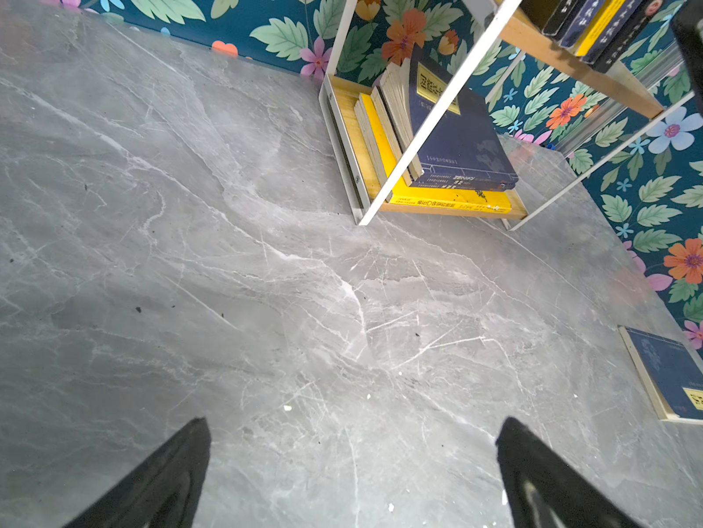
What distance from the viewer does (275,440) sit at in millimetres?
208

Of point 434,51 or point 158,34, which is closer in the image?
point 158,34

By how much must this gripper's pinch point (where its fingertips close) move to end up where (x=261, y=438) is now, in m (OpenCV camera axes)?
(-0.063, 0.062, 0.112)

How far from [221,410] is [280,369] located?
0.156 ft

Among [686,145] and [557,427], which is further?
[686,145]

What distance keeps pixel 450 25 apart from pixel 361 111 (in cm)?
25.5

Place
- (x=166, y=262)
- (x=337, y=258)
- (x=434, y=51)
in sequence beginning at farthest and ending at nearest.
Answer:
(x=434, y=51)
(x=337, y=258)
(x=166, y=262)

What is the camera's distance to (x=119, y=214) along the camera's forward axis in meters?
0.236

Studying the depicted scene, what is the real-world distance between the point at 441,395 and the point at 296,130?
327 mm

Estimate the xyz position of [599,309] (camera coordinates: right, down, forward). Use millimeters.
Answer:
(407, 70, 475)

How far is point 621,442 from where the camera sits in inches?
14.05

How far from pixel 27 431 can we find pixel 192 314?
0.323 feet

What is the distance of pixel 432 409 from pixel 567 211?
56.5cm

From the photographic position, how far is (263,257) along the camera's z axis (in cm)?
27.1

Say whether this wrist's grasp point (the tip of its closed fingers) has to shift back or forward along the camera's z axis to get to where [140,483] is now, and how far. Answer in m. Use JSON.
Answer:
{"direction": "back", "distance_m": 0.026}

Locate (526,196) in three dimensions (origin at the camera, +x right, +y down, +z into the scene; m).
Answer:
(0.334, -0.120, 0.561)

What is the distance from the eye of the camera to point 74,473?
0.531 ft

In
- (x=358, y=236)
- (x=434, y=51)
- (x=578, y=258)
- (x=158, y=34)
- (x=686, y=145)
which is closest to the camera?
(x=358, y=236)

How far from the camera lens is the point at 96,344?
19.2 cm

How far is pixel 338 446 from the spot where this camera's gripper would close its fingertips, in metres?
0.152

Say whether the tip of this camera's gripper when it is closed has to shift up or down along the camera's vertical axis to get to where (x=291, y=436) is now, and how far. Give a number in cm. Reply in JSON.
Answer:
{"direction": "down", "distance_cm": 6.5}

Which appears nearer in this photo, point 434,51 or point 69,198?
point 69,198

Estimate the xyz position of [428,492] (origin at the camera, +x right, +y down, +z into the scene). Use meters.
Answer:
(0.062, 0.173, 0.235)

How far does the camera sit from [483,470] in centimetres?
26.4

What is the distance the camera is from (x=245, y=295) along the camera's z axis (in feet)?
0.813

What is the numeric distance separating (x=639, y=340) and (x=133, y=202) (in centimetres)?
69.7

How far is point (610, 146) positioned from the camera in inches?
28.83
